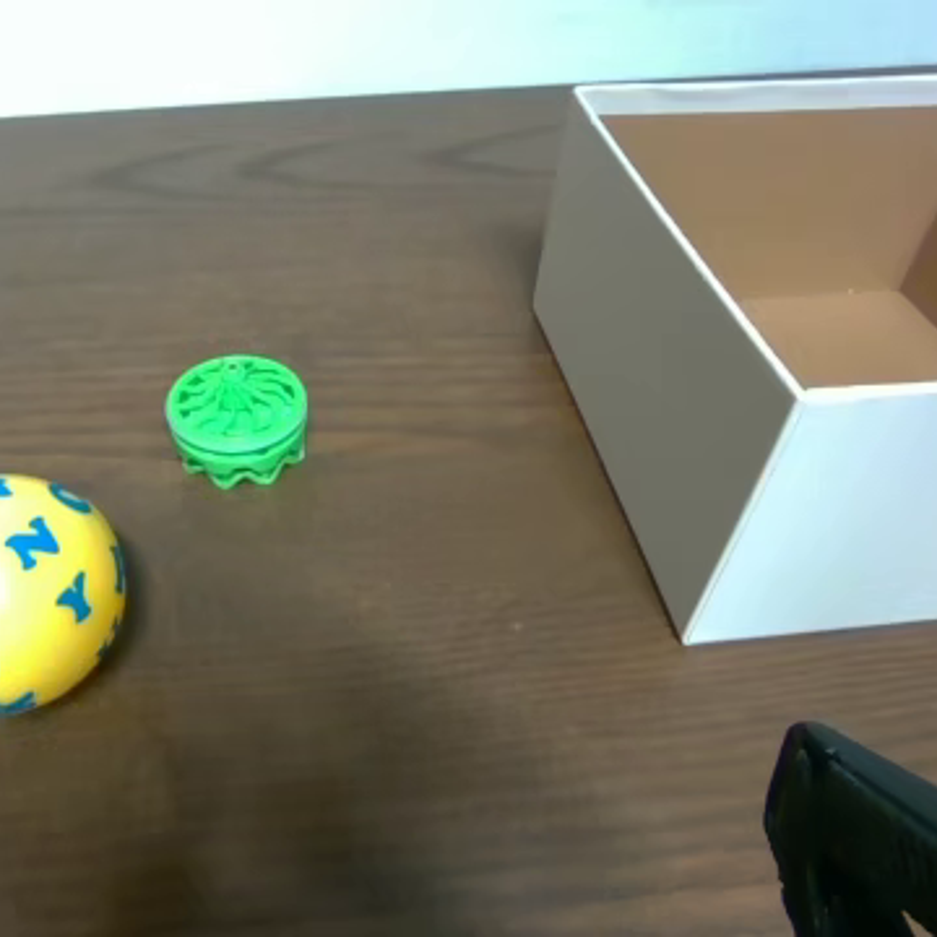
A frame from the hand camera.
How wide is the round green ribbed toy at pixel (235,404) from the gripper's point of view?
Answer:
4.9 centimeters
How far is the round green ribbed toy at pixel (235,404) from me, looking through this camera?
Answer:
31.0 centimeters
